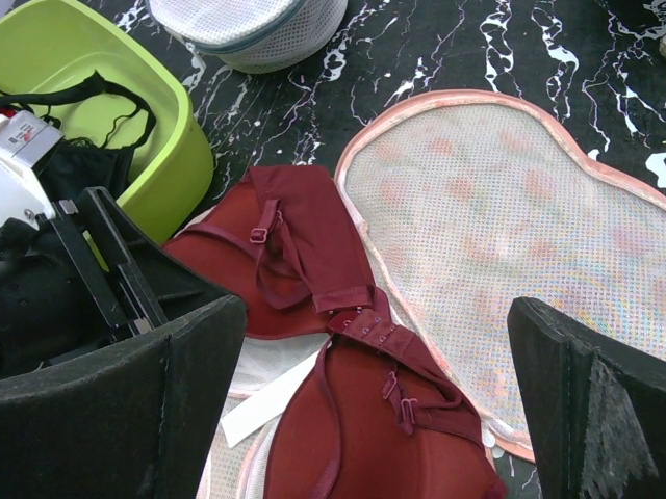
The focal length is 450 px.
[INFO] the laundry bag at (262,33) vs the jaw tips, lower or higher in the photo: higher
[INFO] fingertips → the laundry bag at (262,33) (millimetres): 316
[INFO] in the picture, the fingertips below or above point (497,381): above
